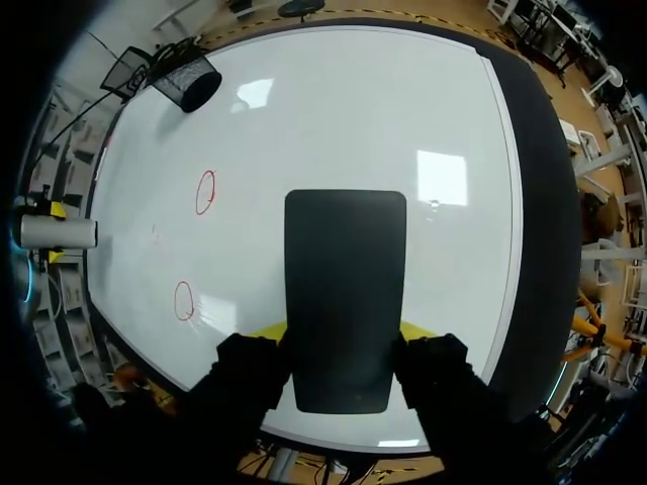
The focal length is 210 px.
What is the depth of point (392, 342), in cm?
8.3
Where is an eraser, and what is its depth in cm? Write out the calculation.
Position in the image: (344, 293)
Endpoints: (286, 302), (401, 302)
Span in pixels = 401 - 286 = 115 px
True span ~ 4.7 cm
Depth = focal length * true span / span in pixels = 210 * 4.7 / 115 = 8.6 cm
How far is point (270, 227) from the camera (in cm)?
19.2
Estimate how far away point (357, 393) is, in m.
0.084
